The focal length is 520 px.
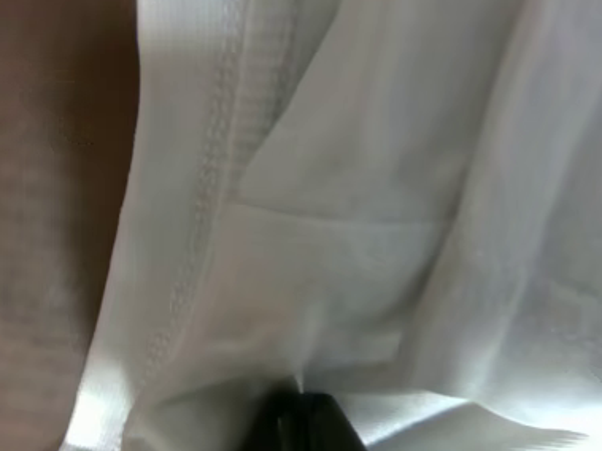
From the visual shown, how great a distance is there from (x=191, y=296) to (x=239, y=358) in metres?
0.01

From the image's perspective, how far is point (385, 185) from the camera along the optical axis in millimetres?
86

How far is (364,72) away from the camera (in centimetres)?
7.9

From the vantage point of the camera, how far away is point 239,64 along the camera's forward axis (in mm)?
77

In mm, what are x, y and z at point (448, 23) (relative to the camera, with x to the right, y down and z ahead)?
(22, -31, 79)

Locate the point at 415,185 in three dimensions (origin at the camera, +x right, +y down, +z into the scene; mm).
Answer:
(19, -7, 87)

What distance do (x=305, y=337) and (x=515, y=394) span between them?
0.04m

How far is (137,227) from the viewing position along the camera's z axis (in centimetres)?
8.3

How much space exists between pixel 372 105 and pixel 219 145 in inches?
0.97

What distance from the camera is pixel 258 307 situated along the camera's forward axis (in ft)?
0.29

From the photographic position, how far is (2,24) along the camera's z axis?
7.1 cm

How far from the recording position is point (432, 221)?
89mm

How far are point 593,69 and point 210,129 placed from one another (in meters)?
0.06

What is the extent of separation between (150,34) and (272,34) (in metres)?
0.02

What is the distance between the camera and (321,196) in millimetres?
85

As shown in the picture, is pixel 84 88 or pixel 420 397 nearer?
pixel 84 88

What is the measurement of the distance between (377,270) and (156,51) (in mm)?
50

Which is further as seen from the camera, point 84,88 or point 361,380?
point 361,380

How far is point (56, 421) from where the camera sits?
0.306 feet

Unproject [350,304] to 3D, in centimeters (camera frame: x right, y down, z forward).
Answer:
(0.9, 1.4, 9.1)
